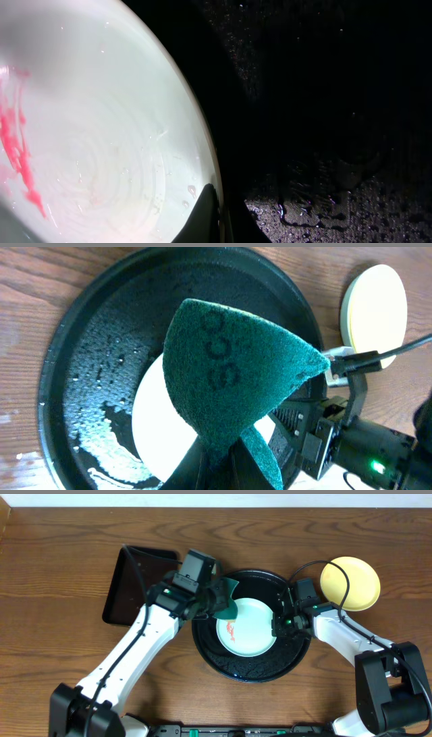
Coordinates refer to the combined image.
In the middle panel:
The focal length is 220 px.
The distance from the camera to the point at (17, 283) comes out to 0.183 metres.
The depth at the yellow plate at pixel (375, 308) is 0.400 metres.
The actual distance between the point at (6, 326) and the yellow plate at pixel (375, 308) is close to 0.521 metres.
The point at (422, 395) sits 0.541 metres from the camera.
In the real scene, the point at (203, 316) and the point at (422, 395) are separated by 0.698 metres, point to point.
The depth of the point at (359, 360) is 0.212 metres.
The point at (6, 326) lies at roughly 0.183 metres from the camera.
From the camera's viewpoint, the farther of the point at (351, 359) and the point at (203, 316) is the point at (351, 359).
